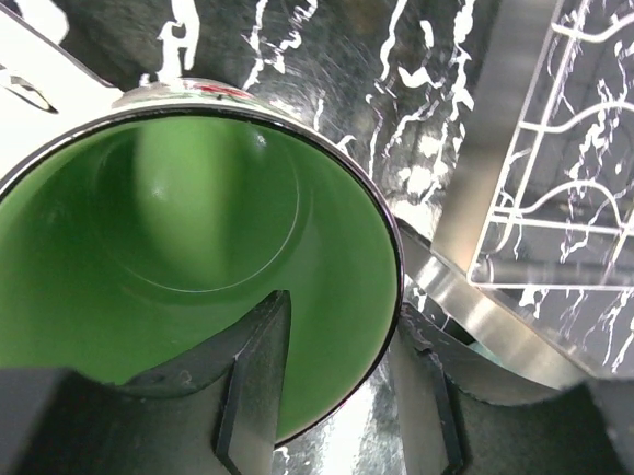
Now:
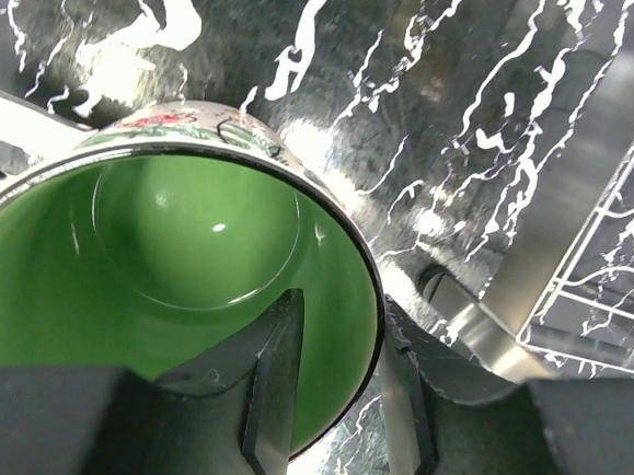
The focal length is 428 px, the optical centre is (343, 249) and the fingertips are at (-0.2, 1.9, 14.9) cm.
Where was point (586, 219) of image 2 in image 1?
[512, 139]
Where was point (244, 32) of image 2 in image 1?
[115, 15]
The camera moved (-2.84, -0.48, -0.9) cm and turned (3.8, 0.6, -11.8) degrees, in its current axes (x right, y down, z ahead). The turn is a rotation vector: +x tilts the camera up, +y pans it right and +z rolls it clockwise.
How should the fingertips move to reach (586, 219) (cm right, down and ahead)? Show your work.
Same point in image 1: (512, 139)
Lens distortion: small
With the camera's turn undone = (512, 139) rotated by (-3.8, -0.6, 11.8) degrees = (521, 205)
Parallax in x = 521 - 586 = -65 px
Pixels from centre = 521 - 343 = 178 px
Depth = (focal length · move right - pixels from centre · move ahead) / parallax = (428 · (-2.84) - 178 · (-0.9)) / (-65) = (-1215.52 - (-160.2)) / (-65) = -1055.32 / (-65) = 16.2 cm
Right of the camera ≈ 9.3 cm
Down from the camera ≈ -1.2 cm
From the fingertips = (right, down, depth) - fingertips = (9.3, -1.2, 16.2) - (-0.2, 1.9, 14.9) = (9.5, -3.1, 1.3) cm
If I closed now, would that point be between the fingertips? no
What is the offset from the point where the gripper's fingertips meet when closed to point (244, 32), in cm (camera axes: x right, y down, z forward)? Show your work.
Same point in image 1: (115, 15)
Lens distortion: small
With the camera's turn undone = (115, 15) rotated by (-3.8, -0.6, 11.8) degrees = (166, 9)
Parallax in x = 166 - 244 = -78 px
Pixels from centre = 166 - 343 = -177 px
Depth = (focal length · move right - pixels from centre · move ahead) / parallax = (428 · (-2.84) - (-177) · (-0.9)) / (-78) = (-1215.52 - 159.3) / (-78) = -1374.82 / (-78) = 17.6 cm
Right of the camera = (x - centre x) · depth / focal length = (244 - 343) · 17.6 / 428 = -4.1 cm
Down from the camera = (y - centre y) · depth / focal length = (32 - 249) · 17.6 / 428 = -8.9 cm
From the fingertips = (right, down, depth) - fingertips = (-4.1, -8.9, 17.6) - (-0.2, 1.9, 14.9) = (-3.9, -10.8, 2.7) cm
If I closed now, would that point be between the fingertips? no
